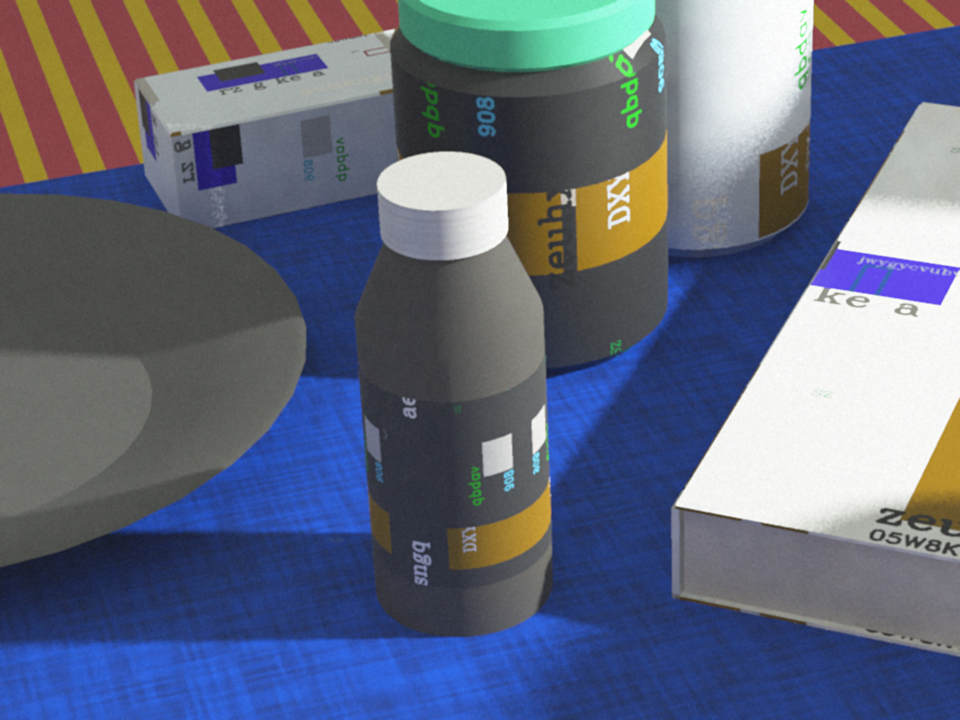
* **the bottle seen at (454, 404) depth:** 24.5 in
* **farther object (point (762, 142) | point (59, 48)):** point (59, 48)
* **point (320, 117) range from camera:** 33.2 in
